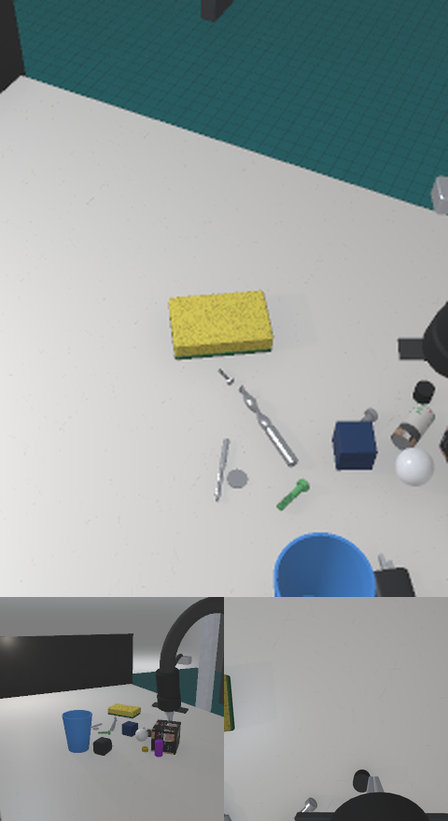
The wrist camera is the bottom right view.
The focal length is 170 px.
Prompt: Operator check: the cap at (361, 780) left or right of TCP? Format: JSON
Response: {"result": "left"}

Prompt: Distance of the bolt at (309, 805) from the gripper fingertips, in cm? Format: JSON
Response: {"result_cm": 8.8}

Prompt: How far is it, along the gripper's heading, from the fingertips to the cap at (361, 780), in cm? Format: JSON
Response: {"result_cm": 1.5}

